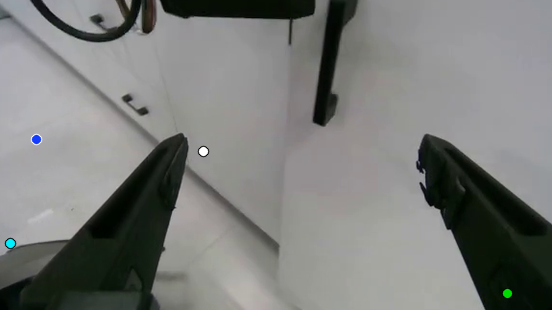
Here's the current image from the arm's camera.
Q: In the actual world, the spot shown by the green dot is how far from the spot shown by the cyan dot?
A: 41.9 inches
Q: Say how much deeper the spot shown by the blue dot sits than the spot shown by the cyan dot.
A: 8.7 inches
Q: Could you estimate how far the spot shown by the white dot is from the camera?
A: 27.0 inches
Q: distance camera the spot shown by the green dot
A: 2.9 inches
